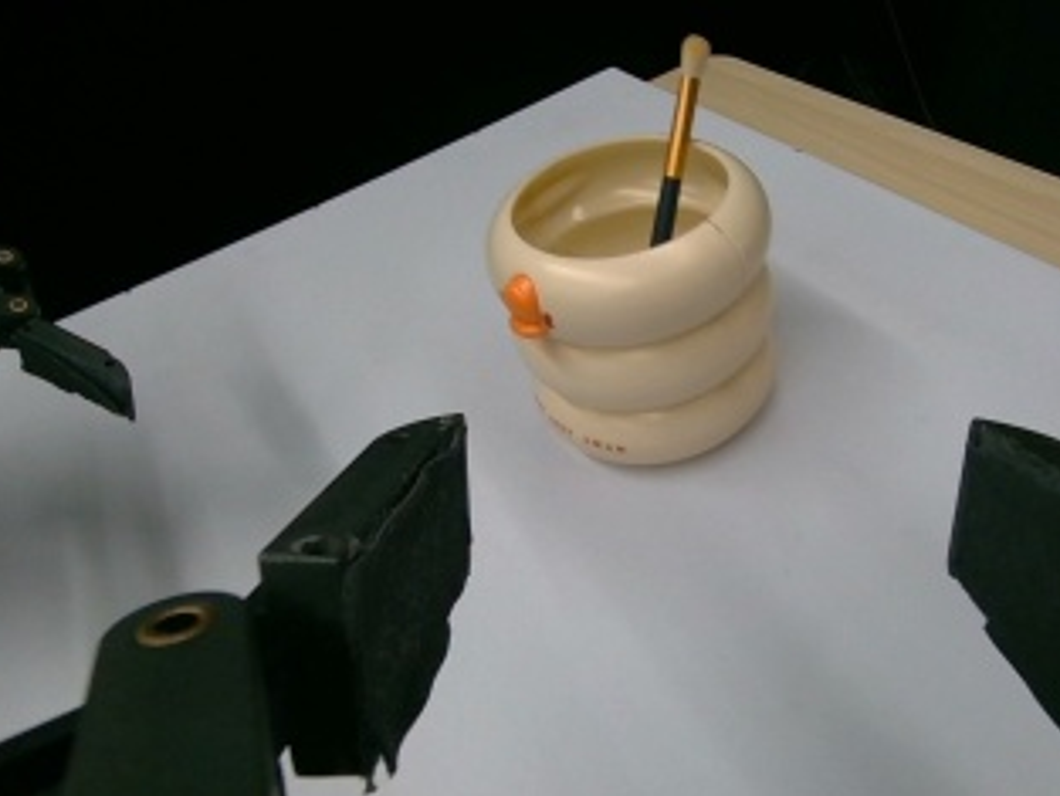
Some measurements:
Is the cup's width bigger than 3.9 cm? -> Yes
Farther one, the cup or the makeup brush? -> makeup brush
